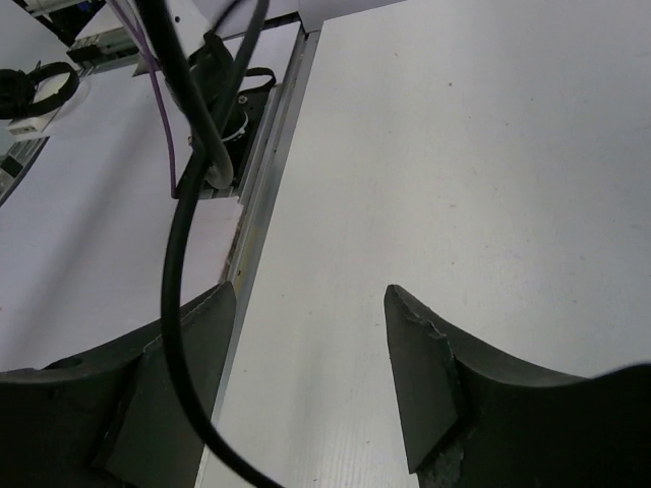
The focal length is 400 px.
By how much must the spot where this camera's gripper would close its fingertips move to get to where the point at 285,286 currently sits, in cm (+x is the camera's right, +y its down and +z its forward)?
(-3.5, 2.0, 25.8)

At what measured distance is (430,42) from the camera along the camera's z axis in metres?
0.573

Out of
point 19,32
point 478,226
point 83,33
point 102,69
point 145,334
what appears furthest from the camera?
point 19,32

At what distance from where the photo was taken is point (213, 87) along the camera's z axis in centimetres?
48.5

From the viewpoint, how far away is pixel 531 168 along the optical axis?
39.7 cm

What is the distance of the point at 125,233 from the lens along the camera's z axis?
538 millimetres

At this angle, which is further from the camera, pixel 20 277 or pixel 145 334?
pixel 20 277

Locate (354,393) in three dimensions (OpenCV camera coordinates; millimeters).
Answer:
(23, 118, 325)

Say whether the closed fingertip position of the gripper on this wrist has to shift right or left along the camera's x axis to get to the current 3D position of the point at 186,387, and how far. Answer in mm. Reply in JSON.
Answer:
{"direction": "left", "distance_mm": 28}

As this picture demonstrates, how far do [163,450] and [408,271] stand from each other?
30.9 centimetres

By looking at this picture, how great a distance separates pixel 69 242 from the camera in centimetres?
56.8

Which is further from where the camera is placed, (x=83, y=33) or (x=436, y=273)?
(x=83, y=33)

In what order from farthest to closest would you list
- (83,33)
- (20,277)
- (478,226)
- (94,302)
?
(83,33), (20,277), (94,302), (478,226)

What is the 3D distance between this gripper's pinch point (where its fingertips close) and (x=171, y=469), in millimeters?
73

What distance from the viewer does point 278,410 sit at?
1.103 ft

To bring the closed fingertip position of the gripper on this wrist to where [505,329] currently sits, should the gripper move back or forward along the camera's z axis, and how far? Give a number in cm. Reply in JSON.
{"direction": "forward", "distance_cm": 16.8}

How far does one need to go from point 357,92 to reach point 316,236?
0.816 ft

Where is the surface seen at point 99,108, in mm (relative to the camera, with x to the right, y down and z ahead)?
(-457, -286, 794)

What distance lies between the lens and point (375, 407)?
12.36 inches

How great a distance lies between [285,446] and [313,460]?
2.6 cm

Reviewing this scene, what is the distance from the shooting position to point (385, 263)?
38.6cm

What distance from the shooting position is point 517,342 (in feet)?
1.016

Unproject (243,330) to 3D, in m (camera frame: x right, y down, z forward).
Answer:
(-0.081, 0.080, 0.392)

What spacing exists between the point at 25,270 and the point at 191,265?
0.954 ft

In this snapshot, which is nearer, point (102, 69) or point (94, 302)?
point (94, 302)

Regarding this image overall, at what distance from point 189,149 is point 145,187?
0.086m

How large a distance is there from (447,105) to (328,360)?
340 millimetres
